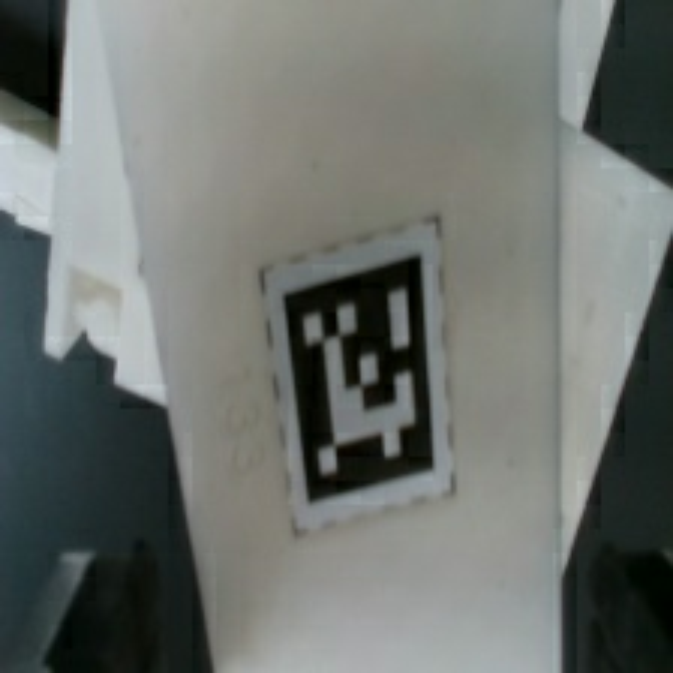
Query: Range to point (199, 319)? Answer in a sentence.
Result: The distance between the lens and point (199, 319) is 6.3 cm.
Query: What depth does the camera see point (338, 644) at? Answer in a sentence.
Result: The camera sees point (338, 644) at a depth of 7.3 cm.
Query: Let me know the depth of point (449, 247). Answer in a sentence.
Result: The camera is separated from point (449, 247) by 6.2 cm.
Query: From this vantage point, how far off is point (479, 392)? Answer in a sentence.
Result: In this image, the depth of point (479, 392) is roughly 6.6 cm.
